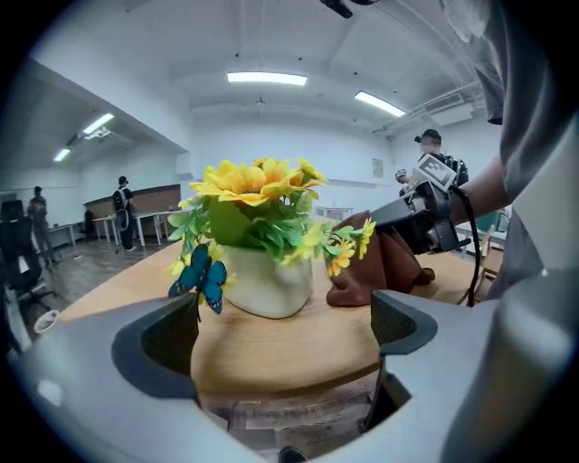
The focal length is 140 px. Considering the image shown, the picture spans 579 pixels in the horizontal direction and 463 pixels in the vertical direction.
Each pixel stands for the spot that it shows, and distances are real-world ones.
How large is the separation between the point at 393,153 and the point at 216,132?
5049 mm

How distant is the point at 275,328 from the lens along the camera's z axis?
117 millimetres

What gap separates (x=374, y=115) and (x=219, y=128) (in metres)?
3.824

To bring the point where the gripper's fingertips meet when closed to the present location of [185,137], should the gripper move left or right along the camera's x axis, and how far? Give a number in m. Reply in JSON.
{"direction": "left", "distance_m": 2.266}

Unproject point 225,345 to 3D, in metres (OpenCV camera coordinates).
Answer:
(-0.056, 0.104, 0.091)

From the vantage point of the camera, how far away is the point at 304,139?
297.2cm

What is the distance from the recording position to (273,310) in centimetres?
13.2

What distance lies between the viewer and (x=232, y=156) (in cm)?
282.9

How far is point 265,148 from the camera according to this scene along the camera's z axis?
9.519 ft

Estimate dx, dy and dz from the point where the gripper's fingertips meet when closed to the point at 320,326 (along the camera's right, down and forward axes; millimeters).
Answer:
(24, 46, 8)

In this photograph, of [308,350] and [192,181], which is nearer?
[308,350]

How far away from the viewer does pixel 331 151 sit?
3.125m

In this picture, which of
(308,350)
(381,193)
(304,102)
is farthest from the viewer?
(381,193)

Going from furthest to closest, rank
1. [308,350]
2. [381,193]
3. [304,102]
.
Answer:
[381,193] → [304,102] → [308,350]

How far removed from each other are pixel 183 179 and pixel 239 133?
1.735 m

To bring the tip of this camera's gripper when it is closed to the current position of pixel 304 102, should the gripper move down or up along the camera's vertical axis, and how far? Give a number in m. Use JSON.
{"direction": "up", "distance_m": 2.844}

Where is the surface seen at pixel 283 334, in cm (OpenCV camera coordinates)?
(-0.5, 10.1, 11.0)

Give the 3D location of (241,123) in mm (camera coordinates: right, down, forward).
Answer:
(-1139, -2480, 2652)

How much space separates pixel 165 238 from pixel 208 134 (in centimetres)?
278.7

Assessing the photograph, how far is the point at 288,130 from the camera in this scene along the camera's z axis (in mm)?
2863

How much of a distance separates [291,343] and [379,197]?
4553mm

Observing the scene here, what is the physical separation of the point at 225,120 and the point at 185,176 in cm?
164.5

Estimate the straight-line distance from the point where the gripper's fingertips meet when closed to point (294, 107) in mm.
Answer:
3591

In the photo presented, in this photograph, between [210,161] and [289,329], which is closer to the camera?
[289,329]

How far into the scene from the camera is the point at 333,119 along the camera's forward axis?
2.942 m

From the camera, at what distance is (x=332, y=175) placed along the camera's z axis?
10.736 feet
